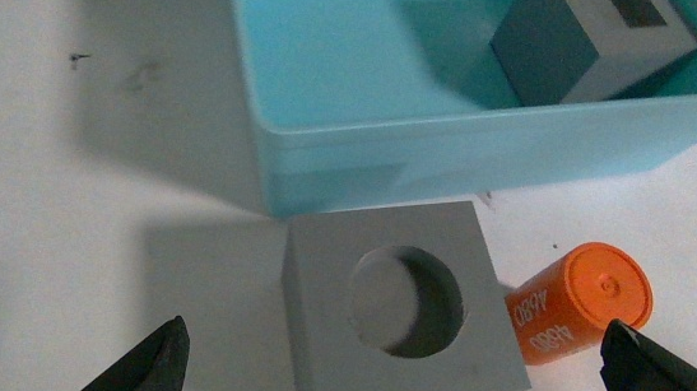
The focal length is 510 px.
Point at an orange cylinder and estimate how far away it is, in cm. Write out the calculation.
Location: (561, 312)
Opposite edges: (562, 257), (595, 343)
Span in the image = √((595 - 562)² + (343 - 257)²) = 92 px
Physical span ≈ 4.1 cm
Distance = focal length · physical span / span in the image = 510 · 4.1 / 92 = 22.7 cm
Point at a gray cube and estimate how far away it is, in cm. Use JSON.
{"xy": [589, 26], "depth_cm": 31.4}
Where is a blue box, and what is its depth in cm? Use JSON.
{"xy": [371, 7], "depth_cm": 40.8}
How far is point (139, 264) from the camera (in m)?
0.287
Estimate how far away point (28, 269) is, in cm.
27.6
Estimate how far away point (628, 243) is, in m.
0.345
